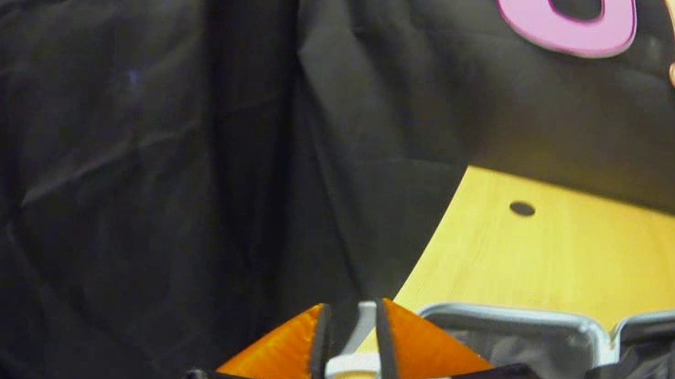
distance the surface at x=509, y=124 to the surface at x=158, y=23 = 44.8 cm
the surface at x=173, y=83 / the surface at x=337, y=13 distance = 22.9 cm
more remote of the surface at x=509, y=124 and the surface at x=226, y=204 = The surface at x=226, y=204
depth to the surface at x=173, y=83 = 31.7 cm
